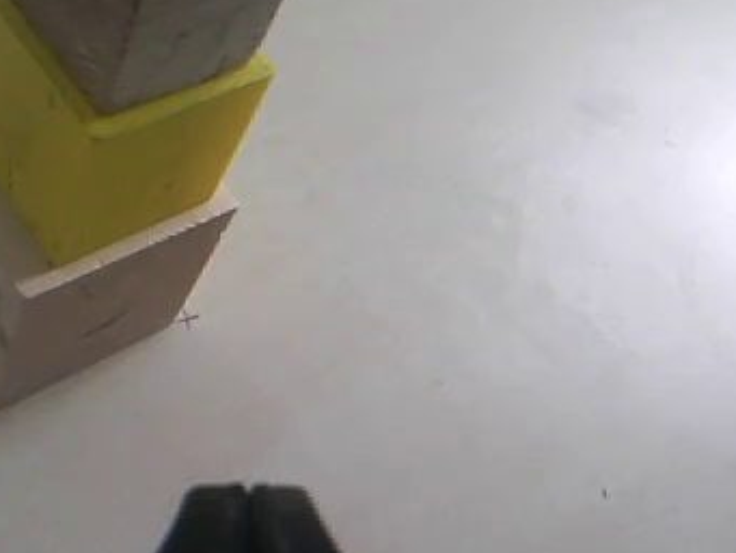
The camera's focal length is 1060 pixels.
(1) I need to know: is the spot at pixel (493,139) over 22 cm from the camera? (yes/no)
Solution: yes
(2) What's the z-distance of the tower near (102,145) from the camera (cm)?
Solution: 25 cm
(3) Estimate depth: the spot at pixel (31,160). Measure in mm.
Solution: 275 mm
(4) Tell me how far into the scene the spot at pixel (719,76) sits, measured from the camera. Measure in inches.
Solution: 24 in
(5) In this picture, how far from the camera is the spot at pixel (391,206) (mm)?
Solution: 473 mm
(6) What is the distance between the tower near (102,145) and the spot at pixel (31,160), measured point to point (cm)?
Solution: 3 cm
